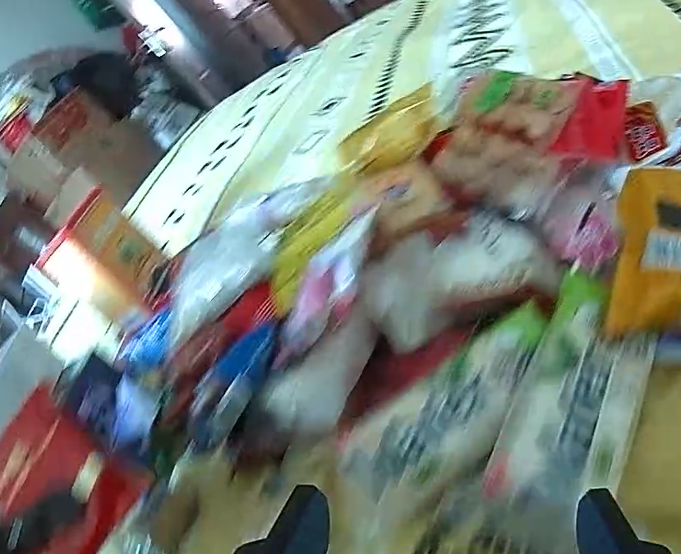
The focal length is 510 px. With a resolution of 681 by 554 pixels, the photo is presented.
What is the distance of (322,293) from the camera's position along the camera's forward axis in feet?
0.704

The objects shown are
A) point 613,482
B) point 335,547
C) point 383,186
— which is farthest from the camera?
point 383,186

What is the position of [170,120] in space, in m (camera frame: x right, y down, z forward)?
(-0.782, -0.713, 2.113)

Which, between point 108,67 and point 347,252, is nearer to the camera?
point 347,252

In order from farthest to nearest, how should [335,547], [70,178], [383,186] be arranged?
[70,178]
[383,186]
[335,547]

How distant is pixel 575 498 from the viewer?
119mm

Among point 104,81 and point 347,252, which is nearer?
point 347,252

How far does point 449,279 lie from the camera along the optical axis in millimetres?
193

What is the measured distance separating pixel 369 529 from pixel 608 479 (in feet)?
0.324

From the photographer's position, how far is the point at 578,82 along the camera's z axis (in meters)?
0.227

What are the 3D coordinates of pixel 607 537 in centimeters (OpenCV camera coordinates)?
(4.9, 4.9, 7.6)

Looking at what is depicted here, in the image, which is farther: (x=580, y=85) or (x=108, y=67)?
(x=108, y=67)

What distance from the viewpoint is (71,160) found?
1.707 metres

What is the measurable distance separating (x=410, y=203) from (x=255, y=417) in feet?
0.418

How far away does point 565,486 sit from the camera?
0.121 m

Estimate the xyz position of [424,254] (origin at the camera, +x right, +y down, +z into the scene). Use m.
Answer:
(0.034, -0.009, 0.205)

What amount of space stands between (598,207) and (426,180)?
3.48 inches

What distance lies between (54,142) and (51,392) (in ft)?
6.002

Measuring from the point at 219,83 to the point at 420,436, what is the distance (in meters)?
2.607

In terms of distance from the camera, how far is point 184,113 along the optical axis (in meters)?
2.173

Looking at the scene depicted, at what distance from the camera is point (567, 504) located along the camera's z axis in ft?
0.389

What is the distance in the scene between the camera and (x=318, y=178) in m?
0.345

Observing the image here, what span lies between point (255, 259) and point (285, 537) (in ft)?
0.765
